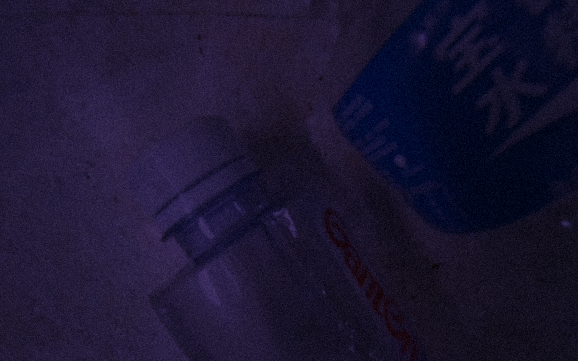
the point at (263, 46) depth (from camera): 118 mm
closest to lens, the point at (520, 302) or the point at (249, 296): the point at (249, 296)
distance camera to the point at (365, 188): 119 mm
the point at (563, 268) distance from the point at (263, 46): 146 mm
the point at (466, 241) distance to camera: 118 mm
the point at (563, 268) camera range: 115 mm
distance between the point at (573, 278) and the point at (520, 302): 24 mm
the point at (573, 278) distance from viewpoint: 115 mm
